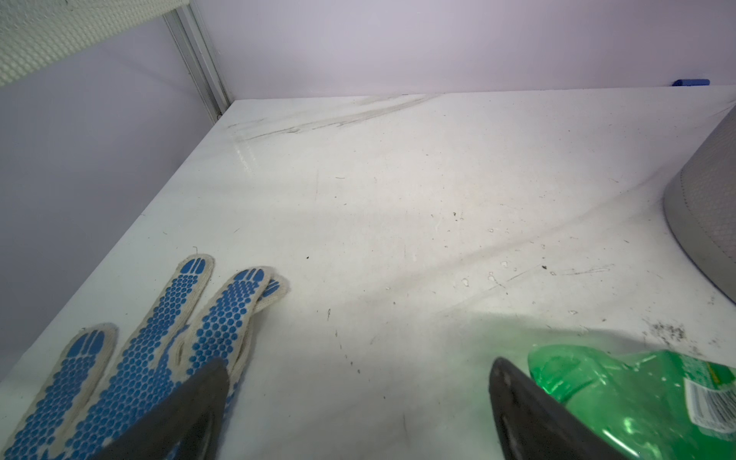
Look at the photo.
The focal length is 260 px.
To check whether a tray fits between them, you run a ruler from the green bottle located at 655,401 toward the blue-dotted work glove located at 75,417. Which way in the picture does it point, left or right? left
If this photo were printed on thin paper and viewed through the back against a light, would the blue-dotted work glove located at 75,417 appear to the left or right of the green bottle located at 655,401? right
